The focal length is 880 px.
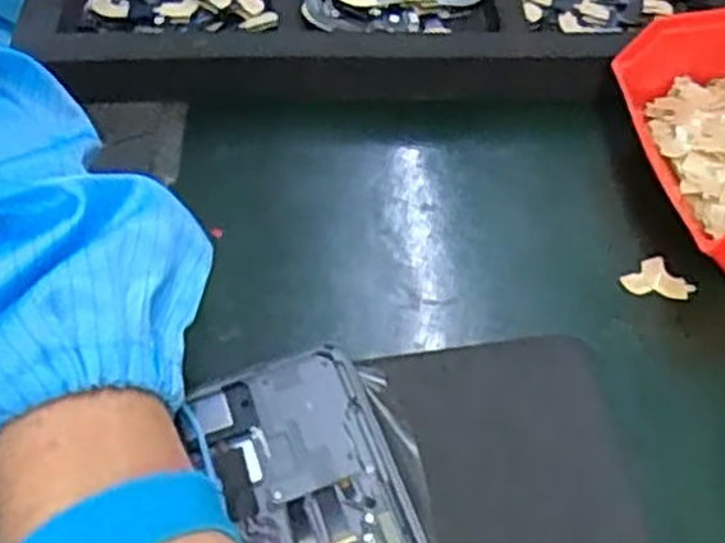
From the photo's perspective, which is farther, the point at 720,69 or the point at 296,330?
the point at 720,69

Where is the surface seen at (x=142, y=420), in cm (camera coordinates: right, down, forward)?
(-6.0, 4.1, 25.3)

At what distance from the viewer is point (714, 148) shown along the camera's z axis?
0.395 m

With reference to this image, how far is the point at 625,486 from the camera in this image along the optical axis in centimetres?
31.9

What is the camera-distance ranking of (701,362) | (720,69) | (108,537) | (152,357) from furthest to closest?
(720,69)
(701,362)
(152,357)
(108,537)

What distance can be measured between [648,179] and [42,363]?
271mm

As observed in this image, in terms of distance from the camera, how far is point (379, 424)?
1.025ft

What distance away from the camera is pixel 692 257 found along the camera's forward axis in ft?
1.251

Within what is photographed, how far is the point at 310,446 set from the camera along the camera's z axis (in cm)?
31.0

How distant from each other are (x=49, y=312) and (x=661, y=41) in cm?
29.7

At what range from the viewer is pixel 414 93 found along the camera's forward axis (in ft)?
1.401

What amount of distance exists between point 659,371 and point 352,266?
0.137 m

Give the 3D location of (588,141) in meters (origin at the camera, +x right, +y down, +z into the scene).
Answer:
(0.108, -0.062, 0.410)

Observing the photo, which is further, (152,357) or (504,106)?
(504,106)

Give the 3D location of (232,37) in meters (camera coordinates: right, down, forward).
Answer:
(-0.064, -0.117, 0.440)

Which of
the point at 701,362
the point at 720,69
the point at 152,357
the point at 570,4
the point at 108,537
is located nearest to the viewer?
the point at 108,537

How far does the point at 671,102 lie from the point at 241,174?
21.2cm

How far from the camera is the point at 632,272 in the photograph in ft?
1.263

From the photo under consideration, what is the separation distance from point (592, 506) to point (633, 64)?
214 mm

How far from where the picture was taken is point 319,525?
296 mm

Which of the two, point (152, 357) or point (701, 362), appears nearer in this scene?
point (152, 357)

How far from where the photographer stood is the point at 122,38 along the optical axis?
44.1 cm

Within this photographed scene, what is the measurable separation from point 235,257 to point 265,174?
52mm
